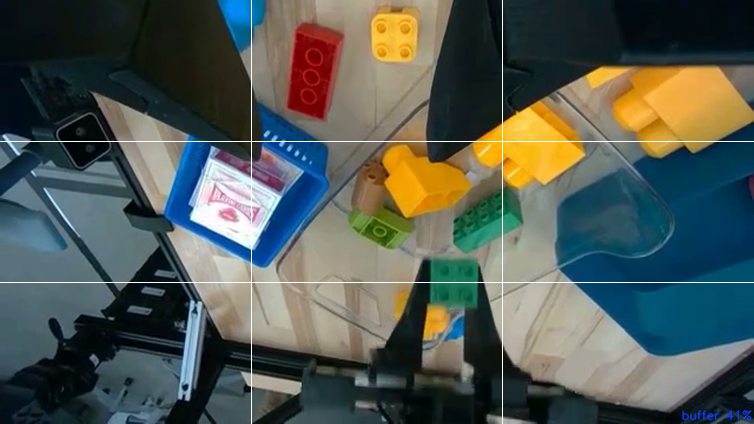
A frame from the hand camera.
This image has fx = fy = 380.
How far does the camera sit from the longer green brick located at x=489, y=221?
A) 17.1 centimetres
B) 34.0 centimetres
B

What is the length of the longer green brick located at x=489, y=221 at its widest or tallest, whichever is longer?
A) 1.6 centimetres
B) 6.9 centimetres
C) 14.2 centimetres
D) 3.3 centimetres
B

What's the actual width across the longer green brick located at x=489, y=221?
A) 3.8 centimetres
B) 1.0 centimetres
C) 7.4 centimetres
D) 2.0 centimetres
A

